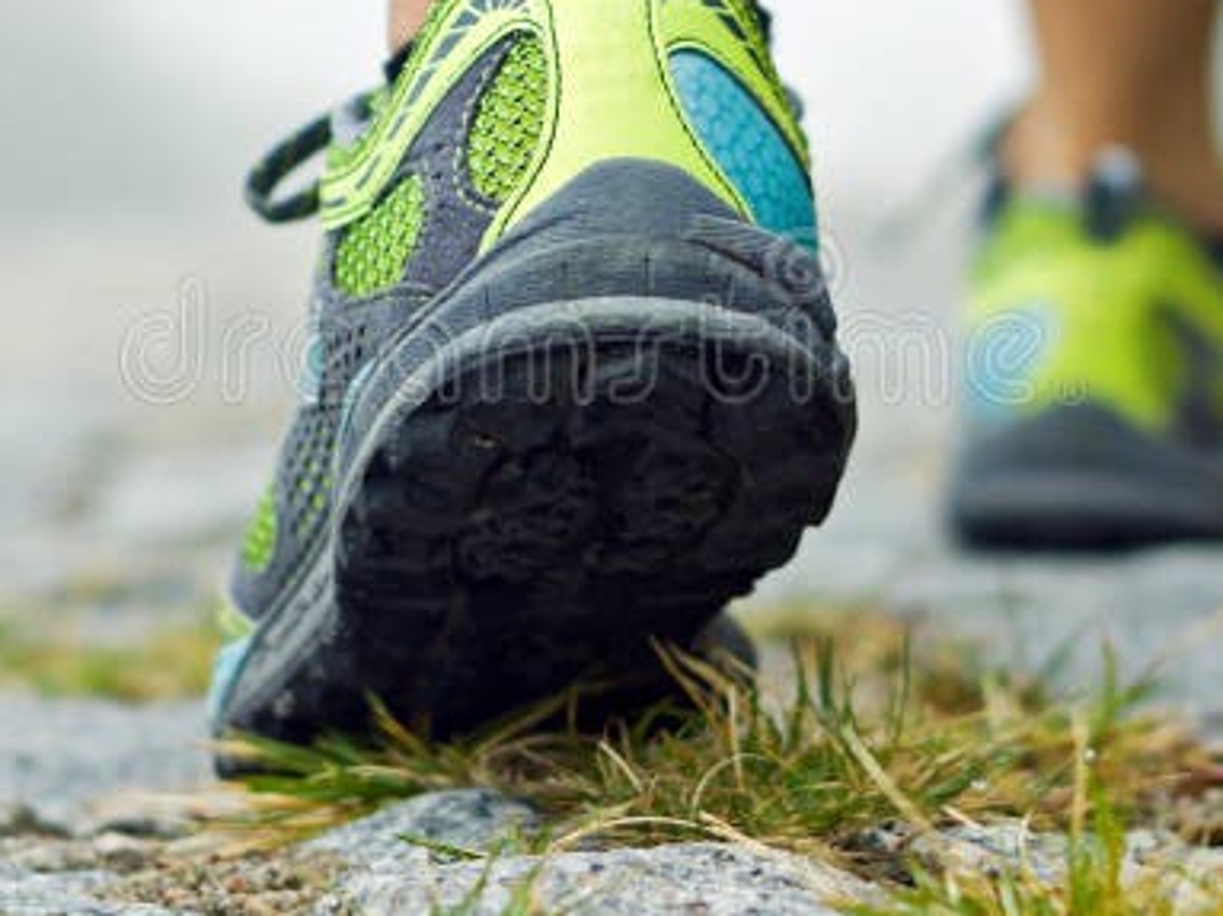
Question: Guess how far the running shoe at 538,333 is from the lens.
Answer: Approximately 63.5 centimeters

Question: Estimate the camera's range to the rubber outsole at 554,515.
Answer: Approximately 65.1 centimeters

